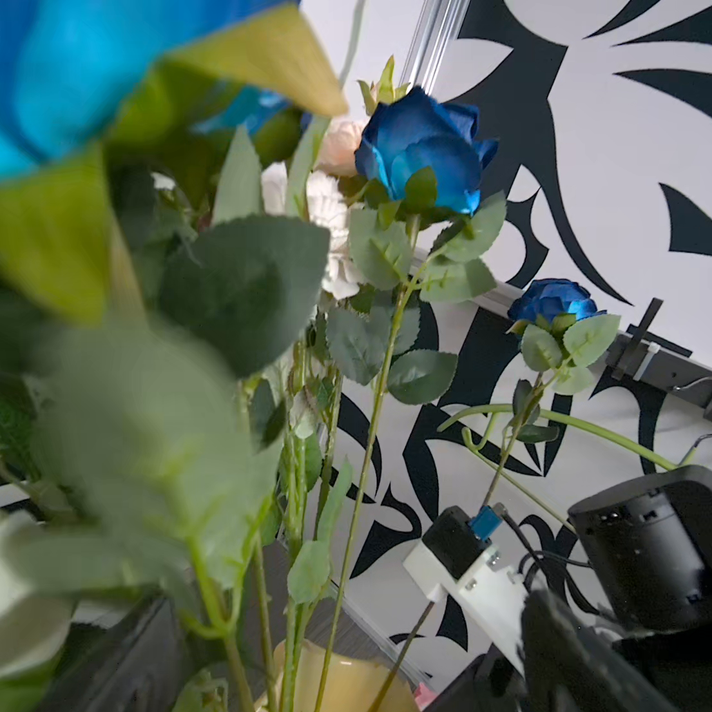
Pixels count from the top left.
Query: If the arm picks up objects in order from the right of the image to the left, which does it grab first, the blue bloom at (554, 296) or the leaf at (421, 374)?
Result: the blue bloom
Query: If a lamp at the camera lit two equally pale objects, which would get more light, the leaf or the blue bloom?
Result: the leaf
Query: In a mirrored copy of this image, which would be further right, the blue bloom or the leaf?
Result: the leaf
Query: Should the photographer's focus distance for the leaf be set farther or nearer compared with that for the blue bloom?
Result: nearer
